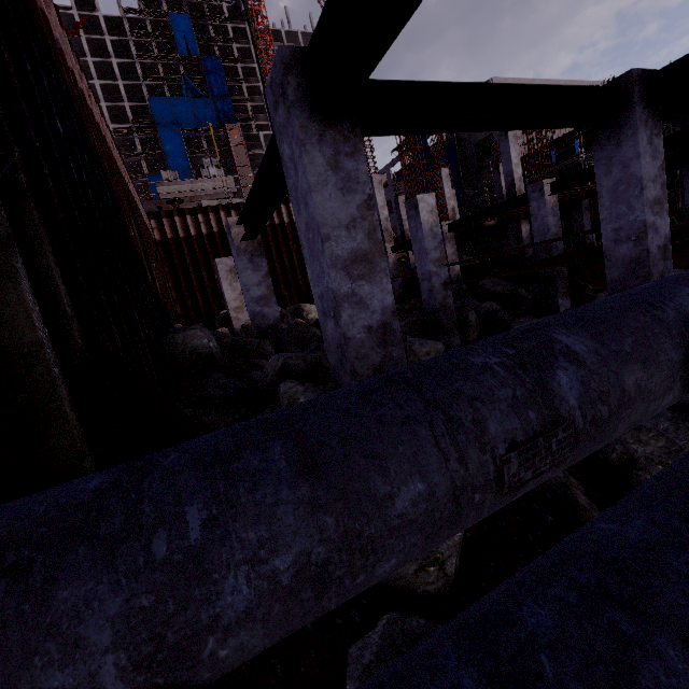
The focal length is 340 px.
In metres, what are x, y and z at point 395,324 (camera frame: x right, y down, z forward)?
(0.51, -0.20, 3.41)

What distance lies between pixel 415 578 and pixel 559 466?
1526mm

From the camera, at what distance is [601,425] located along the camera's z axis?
4.70ft

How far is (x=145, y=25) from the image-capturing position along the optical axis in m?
69.9

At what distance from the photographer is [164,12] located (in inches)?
2689

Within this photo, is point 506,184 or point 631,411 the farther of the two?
point 506,184

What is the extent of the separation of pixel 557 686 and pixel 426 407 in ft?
2.48

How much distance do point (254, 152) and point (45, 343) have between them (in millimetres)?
85430

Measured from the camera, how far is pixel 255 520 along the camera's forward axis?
3.03ft

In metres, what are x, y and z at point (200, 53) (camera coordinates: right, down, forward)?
(-31.32, -63.45, 75.06)

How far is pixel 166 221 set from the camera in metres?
15.5

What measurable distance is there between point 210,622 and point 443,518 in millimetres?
718

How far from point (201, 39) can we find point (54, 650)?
328 feet

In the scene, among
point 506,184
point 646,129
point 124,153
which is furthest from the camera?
point 124,153

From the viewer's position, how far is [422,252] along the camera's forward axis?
9.66 meters

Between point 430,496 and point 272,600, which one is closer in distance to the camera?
point 272,600

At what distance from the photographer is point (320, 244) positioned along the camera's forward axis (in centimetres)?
314

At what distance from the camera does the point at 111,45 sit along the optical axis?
223 feet

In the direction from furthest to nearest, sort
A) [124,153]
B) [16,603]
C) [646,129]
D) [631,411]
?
1. [124,153]
2. [646,129]
3. [631,411]
4. [16,603]

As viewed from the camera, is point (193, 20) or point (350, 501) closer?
point (350, 501)

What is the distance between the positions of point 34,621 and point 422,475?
100 cm

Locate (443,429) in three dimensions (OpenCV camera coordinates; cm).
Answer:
(33, 29, 117)

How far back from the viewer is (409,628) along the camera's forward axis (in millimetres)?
1677
